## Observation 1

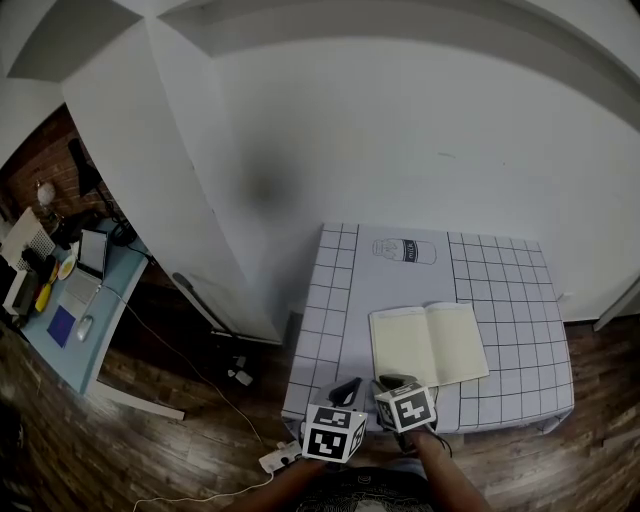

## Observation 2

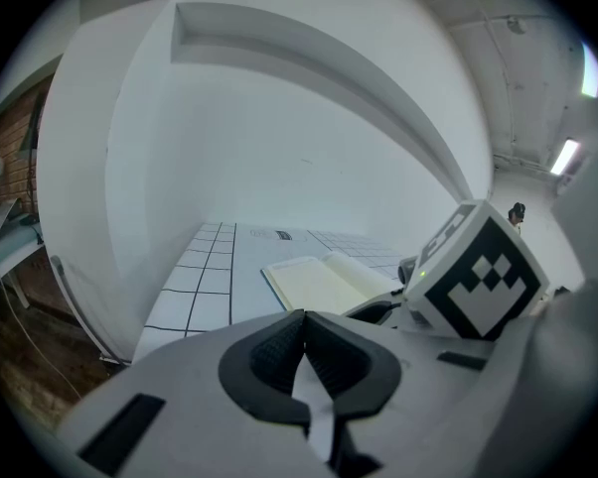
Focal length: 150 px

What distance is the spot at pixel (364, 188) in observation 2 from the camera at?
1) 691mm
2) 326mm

1)

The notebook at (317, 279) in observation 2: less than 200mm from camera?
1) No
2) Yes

1)

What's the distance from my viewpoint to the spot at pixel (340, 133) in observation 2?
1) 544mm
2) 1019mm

1)

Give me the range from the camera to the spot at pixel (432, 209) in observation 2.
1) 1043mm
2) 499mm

1)

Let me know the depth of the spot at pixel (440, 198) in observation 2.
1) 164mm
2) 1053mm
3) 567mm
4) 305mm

2)

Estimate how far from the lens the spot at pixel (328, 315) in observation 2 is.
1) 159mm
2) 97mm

2)

